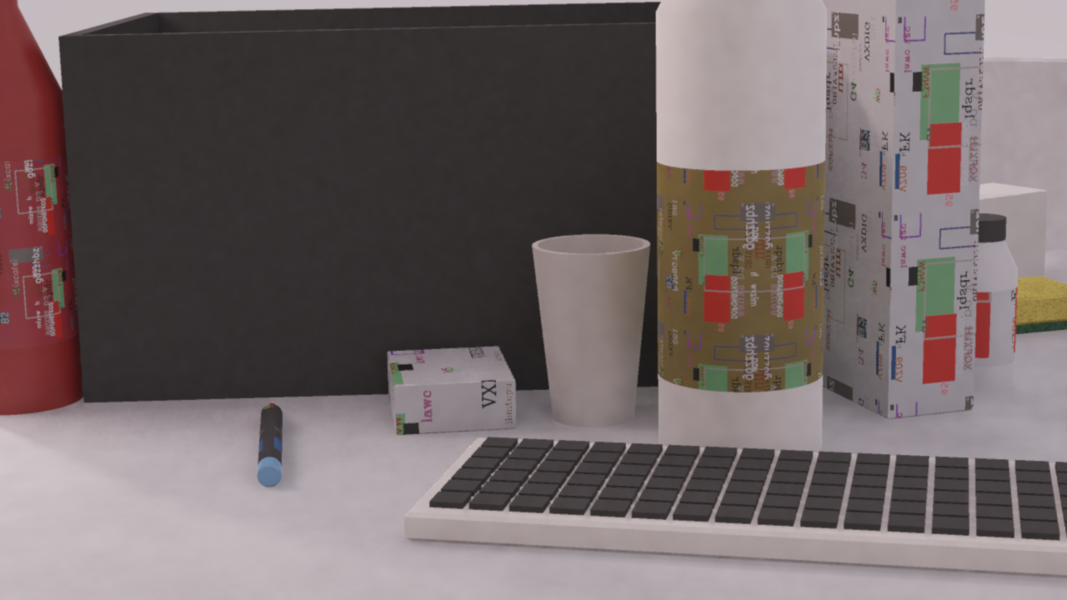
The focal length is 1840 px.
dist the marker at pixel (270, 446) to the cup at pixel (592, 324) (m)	0.19
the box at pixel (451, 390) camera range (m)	1.03
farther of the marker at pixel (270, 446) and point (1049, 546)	marker at pixel (270, 446)
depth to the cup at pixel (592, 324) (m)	1.02
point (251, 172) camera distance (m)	1.09
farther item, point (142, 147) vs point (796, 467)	point (142, 147)
